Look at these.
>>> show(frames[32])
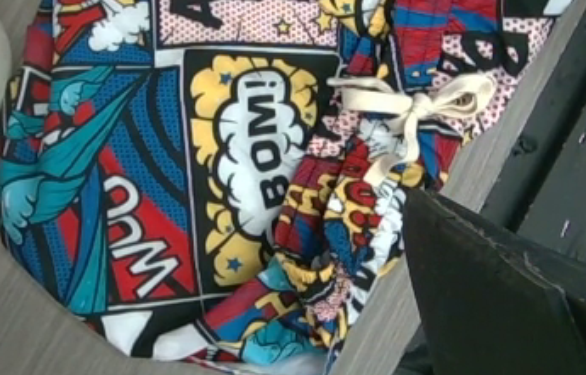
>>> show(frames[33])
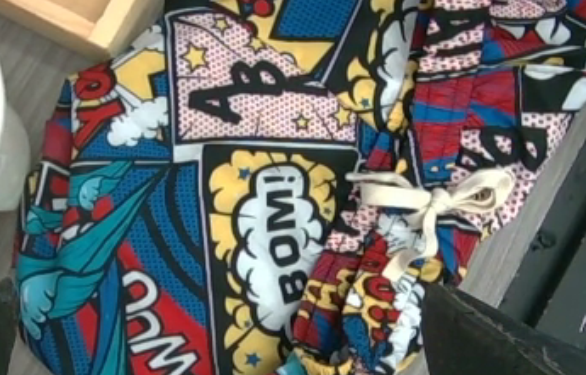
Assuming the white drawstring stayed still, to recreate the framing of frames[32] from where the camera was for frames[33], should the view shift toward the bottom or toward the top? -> Toward the bottom.
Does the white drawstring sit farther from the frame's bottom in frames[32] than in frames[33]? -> Yes.
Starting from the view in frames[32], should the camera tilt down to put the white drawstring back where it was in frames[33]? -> No.
